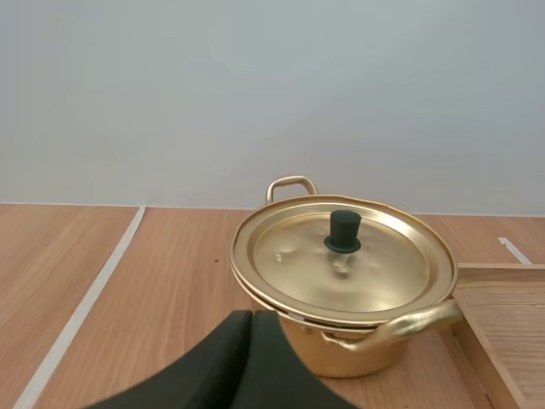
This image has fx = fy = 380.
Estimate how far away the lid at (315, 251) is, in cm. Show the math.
Real size ≈ 16.6 cm
Endpoints: (240, 226), (448, 297)
Size in the image = √((448 - 240)² + (297 - 226)²) = 220 px
Distance from the camera = focal length · real size / size in the image = 380 · 16.6 / 220 = 28.7 cm
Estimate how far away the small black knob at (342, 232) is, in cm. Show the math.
Real size ≈ 3.2 cm
Endpoints: (342, 210), (342, 253)
Size in the image = 253 - 210 = 43 px
Distance from the camera = focal length · real size / size in the image = 380 · 3.2 / 43 = 28.3 cm
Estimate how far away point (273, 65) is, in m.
0.405
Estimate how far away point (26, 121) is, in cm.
42.4
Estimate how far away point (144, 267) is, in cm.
37.6
